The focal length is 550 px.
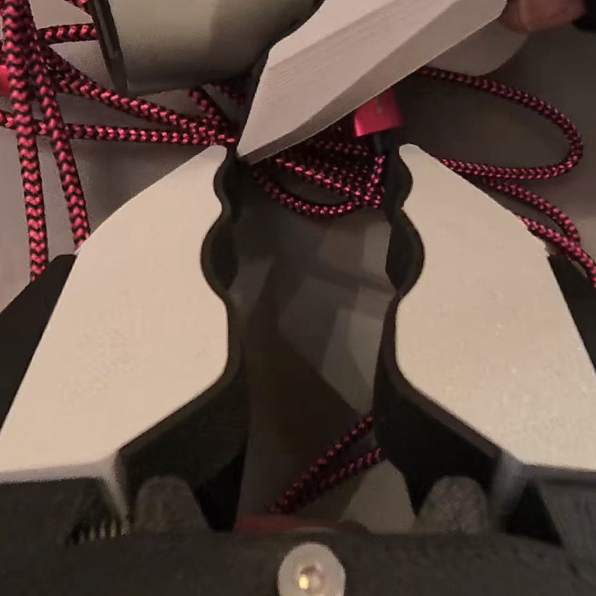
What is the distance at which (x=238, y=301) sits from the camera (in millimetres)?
146

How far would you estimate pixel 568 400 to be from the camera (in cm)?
7.1

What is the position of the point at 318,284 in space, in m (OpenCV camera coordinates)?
(0.006, -0.005, 0.150)

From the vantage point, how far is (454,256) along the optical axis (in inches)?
3.58

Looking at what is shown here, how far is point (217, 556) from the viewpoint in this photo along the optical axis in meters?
0.056

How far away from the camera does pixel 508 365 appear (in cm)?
7.5

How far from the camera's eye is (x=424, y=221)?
0.098 meters

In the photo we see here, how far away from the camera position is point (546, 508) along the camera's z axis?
62 mm

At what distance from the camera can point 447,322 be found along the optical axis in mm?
81

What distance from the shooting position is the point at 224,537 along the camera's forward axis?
5.8 centimetres
